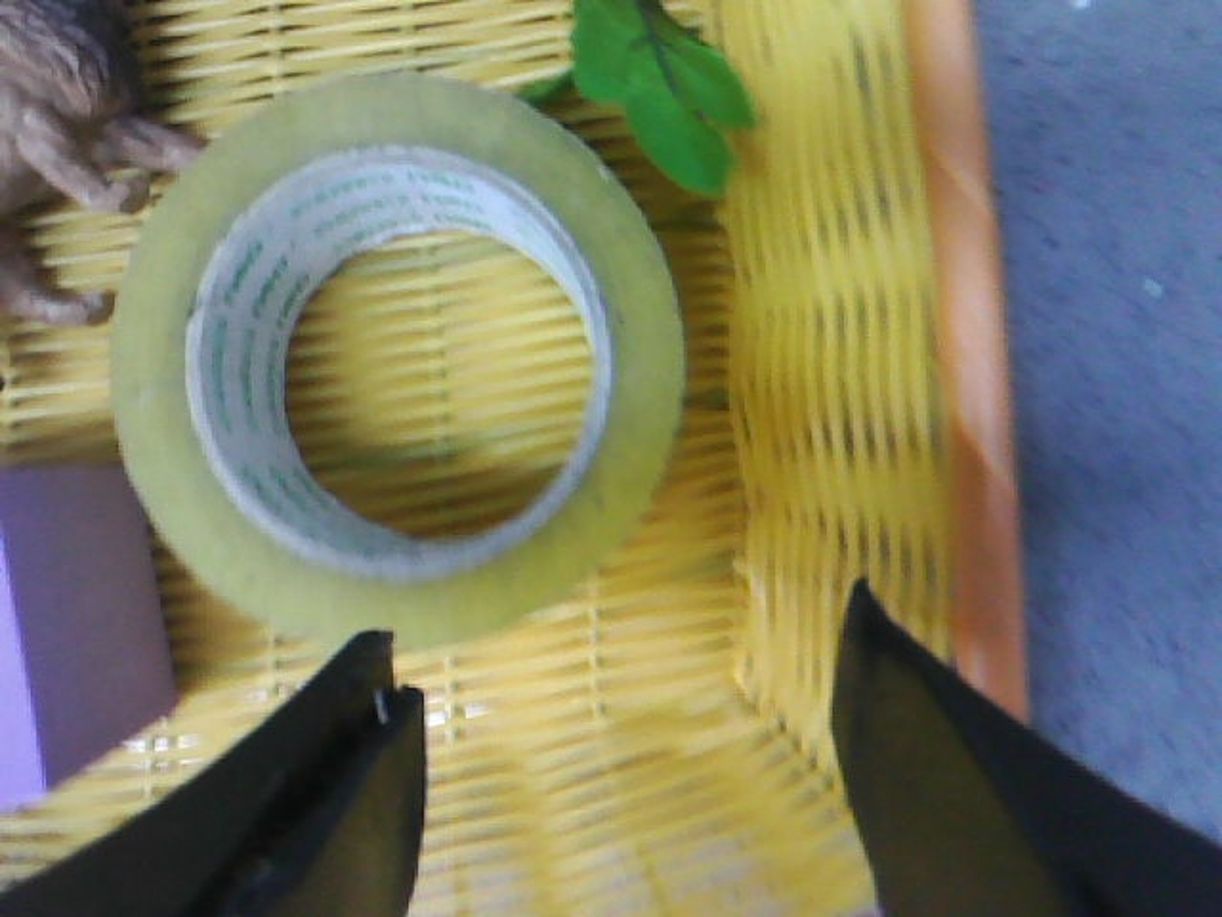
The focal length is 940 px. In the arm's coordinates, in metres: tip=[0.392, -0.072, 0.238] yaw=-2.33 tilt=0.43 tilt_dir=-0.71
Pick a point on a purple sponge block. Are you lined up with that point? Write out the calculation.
Purple sponge block: pixel (86, 673)
Going straight down, the gripper lands at: (636, 597)
Gap right in the image ≈ -0.111 m
Gap up in the image ≈ -0.008 m
Image right, in the arm's axes = (cos(yaw), sin(yaw)) = (cos(-2.33), sin(-2.33)) = (-0.688, -0.725)
Image up, in the arm's axes = (-sin(yaw), cos(yaw)) = (0.725, -0.688)
Move = gap right × image right + gap up × image up = -0.111 × (-0.688, -0.725) + (-0.008) × (0.725, -0.688) = (0.071, 0.086) m
Target = tip + move = (0.392, -0.072) + (0.071, 0.086) = (0.463, 0.014) m
Length of the move = √(0.071² + 0.086²) = 0.112 m
Lined up (within 0.02 m)? 0.112 ≥ 0.02, so no
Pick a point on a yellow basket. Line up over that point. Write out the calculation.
Yellow basket: pixel (634, 763)
Going straight down, the gripper lands at: (636, 597)
Gap right in the image ≈ 0.000 m
Gap up in the image ≈ -0.037 m
Image right, in the arm's axes = (cos(yaw), sin(yaw)) = (cos(-2.33), sin(-2.33)) = (-0.688, -0.725)
Image up, in the arm's axes = (-sin(yaw), cos(yaw)) = (0.725, -0.688)
Move = gap right × image right + gap up × image up = 0.000 × (-0.688, -0.725) + (-0.037) × (0.725, -0.688) = (-0.027, 0.025) m
Target = tip + move = (0.392, -0.072) + (-0.027, 0.025) = (0.365, -0.047) m
Length of the move = √((-0.027)² + 0.025²) = 0.037 m
Already lined up (within 0.02 m)? 0.037 ≥ 0.02, so no
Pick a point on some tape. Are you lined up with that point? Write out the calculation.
Tape: pixel (354, 163)
Going straight down, the gripper lands at: (636, 597)
Gap right in the image ≈ -0.053 m
Gap up in the image ≈ 0.092 m
Image right, in the arm's axes = (cos(yaw), sin(yaw)) = (cos(-2.33), sin(-2.33)) = (-0.688, -0.725)
Image up, in the arm's axes = (-sin(yaw), cos(yaw)) = (0.725, -0.688)
Move = gap right × image right + gap up × image up = -0.053 × (-0.688, -0.725) + 0.092 × (0.725, -0.688) = (0.103, -0.025) m
Target = tip + move = (0.392, -0.072) + (0.103, -0.025) = (0.495, -0.097) m
Length of the move = √(0.103² + (-0.025)²) = 0.106 m
Lined up (within 0.02 m)? 0.106 ≥ 0.02, so no
